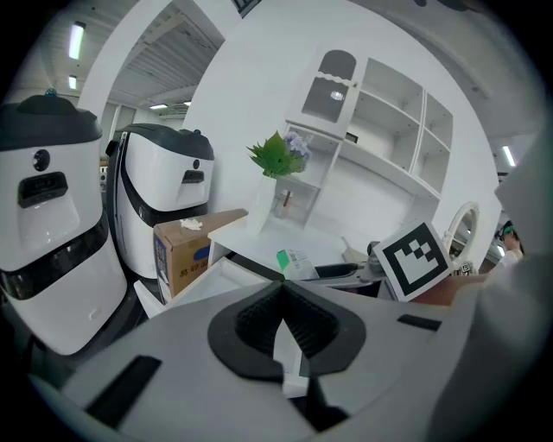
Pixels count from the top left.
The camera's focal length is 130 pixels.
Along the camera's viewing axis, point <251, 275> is 17.7 in out.
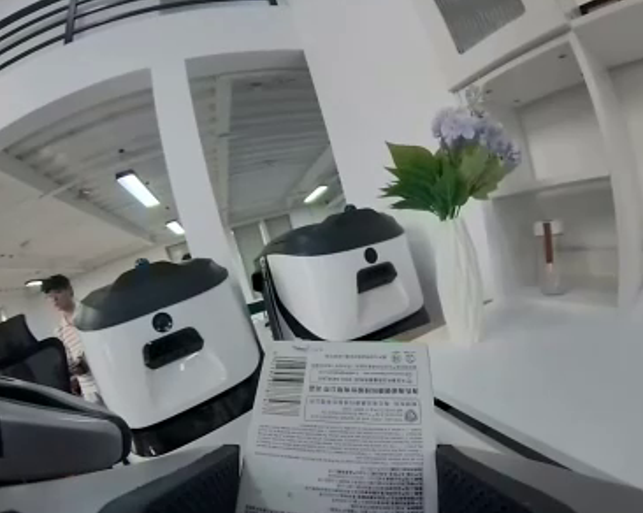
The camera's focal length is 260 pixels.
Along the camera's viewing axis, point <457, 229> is 15.1 in out.
